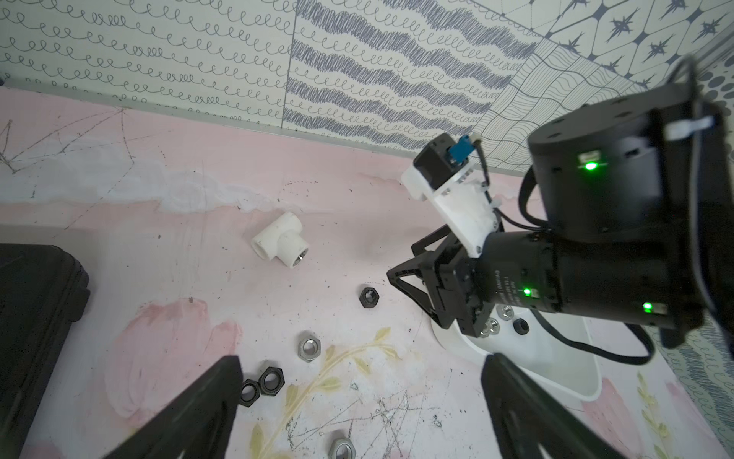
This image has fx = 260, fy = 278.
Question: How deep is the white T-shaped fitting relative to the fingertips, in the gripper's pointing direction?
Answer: 21.7 centimetres or so.

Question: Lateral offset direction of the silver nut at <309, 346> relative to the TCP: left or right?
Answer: I'm going with left.

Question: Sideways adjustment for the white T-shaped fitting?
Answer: It's 10.5 centimetres left.

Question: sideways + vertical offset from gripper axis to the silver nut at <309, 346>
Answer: You'd move 6.1 centimetres left and 16.4 centimetres down.

